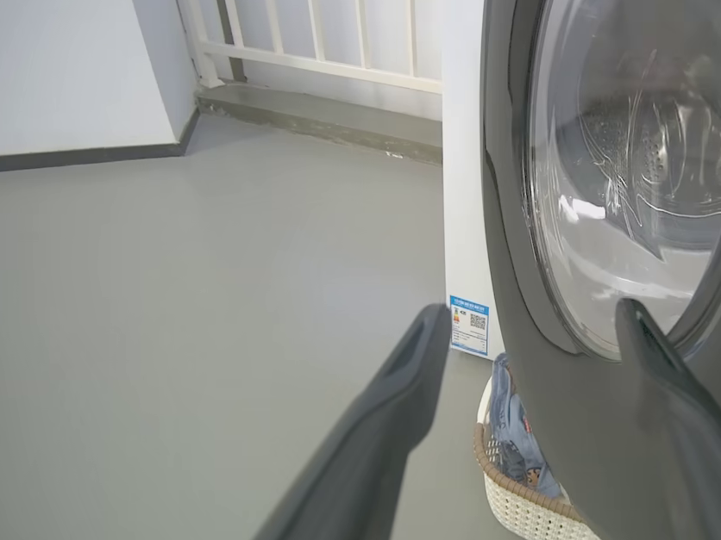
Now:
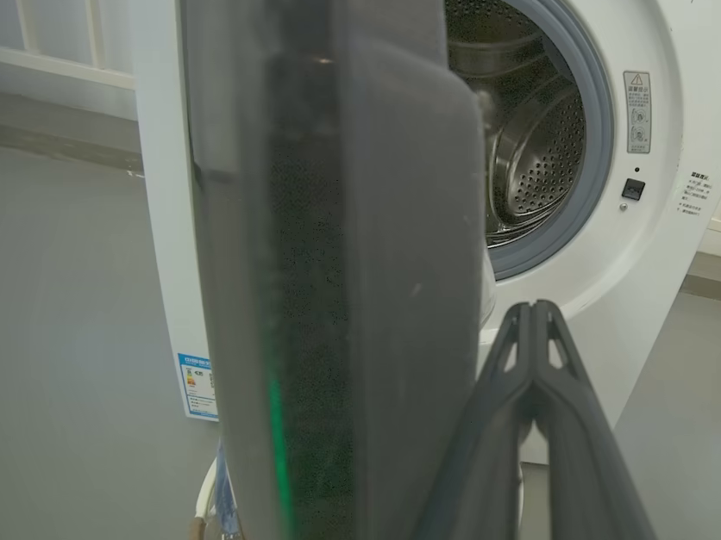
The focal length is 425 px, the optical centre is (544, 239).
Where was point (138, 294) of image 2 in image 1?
[403, 247]
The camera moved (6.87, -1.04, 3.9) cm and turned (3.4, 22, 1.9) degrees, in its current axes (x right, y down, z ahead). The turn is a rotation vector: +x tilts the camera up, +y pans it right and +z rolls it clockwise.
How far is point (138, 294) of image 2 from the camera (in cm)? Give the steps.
Same point in image 1: (403, 247)
Lens distortion: too large to triangulate
Estimated depth ≈ 71.2 cm
